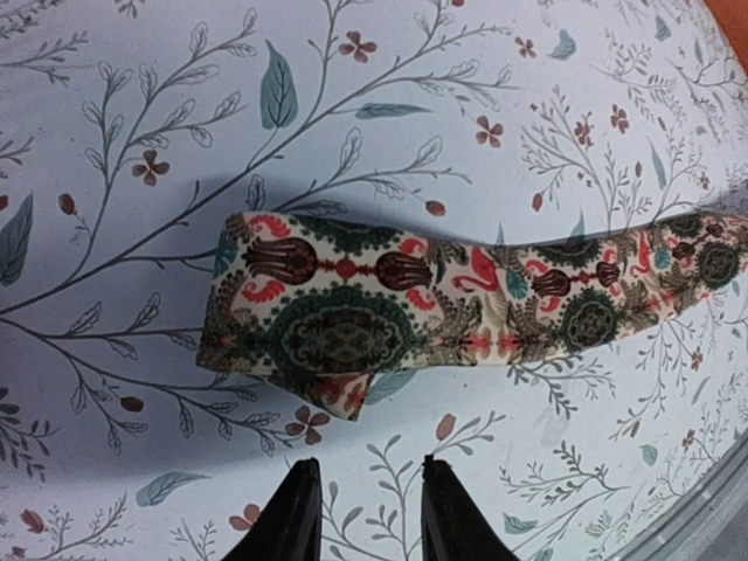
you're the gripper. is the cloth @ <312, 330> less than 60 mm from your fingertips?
Yes

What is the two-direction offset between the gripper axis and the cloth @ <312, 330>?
Left: 16 mm and up: 29 mm

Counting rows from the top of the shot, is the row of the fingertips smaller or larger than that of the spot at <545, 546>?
Smaller

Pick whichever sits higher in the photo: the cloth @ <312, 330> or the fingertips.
The cloth @ <312, 330>

